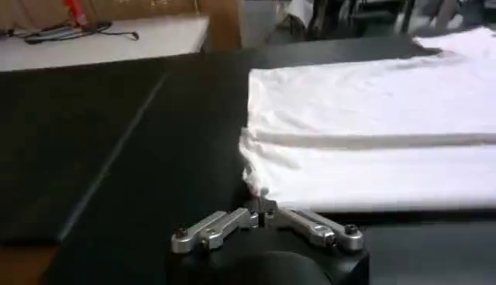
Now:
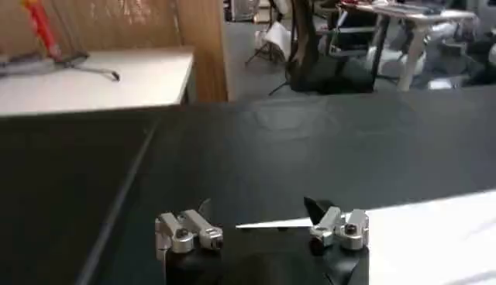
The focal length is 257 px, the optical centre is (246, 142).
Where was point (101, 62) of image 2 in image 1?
[123, 28]
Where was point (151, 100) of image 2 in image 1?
[168, 52]
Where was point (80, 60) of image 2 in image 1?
[104, 27]
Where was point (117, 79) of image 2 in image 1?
[137, 38]
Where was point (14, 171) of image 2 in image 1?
[51, 103]
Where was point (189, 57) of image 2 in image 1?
[205, 19]
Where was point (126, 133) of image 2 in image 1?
[145, 75]
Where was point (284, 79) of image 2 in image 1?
hidden
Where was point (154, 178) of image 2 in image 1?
[168, 104]
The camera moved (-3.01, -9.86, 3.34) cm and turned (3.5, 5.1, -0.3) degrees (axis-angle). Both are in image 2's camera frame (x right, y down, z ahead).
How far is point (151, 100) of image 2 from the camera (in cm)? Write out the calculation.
Match in image 1: (168, 52)
Lens distortion: small
Corrected for the turn = (168, 52) rotated by (-3.5, -5.1, 0.3) degrees = (145, 66)
Shift in y = 66 - 100 = -34 px
Pixels from centre = 66 - 142 = -76 px
Depth = (focal length * move down - pixels from centre * move ahead) / shift = (257 * (-9.86) - (-76) * 3.34) / (-34) = (-2534.02 - (-253.84)) / (-34) = -2280.18 / (-34) = 67.1 cm
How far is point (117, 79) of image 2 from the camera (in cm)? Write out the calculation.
Match in image 1: (137, 38)
Lens distortion: small
Corrected for the turn = (137, 38) rotated by (-3.5, -5.1, 0.3) degrees = (112, 51)
Shift in y = 51 - 79 = -28 px
Pixels from centre = 51 - 142 = -91 px
Depth = (focal length * move down - pixels from centre * move ahead) / shift = (257 * (-9.86) - (-91) * 3.34) / (-28) = (-2534.02 - (-303.94)) / (-28) = -2230.08 / (-28) = 79.6 cm
